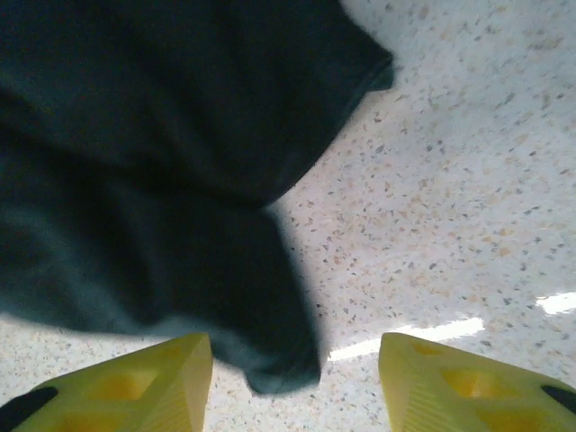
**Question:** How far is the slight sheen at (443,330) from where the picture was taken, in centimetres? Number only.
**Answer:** 16.6

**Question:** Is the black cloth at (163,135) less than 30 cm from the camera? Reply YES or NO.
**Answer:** YES

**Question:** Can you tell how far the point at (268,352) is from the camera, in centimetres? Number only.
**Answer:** 18.4

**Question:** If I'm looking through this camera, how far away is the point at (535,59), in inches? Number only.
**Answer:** 5.2

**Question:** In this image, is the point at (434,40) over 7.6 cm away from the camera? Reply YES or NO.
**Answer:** YES

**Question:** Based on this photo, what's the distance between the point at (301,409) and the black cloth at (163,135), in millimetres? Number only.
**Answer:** 169

